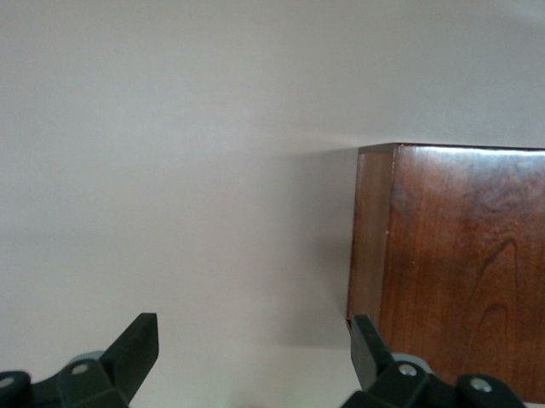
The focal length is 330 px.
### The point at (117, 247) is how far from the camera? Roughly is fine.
0.66 m

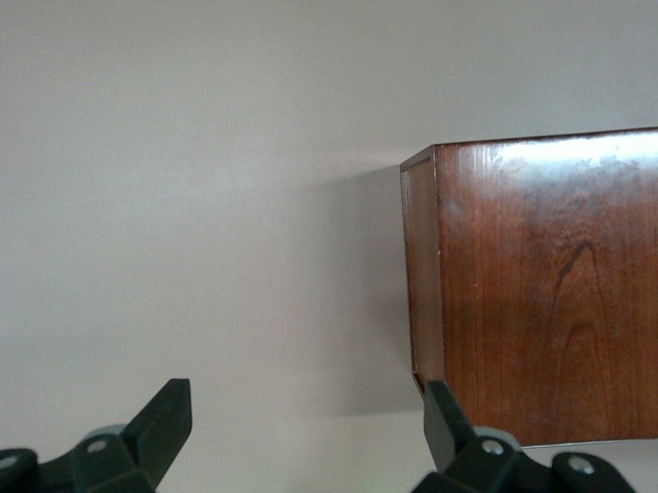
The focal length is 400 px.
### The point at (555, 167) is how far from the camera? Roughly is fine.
0.41 m

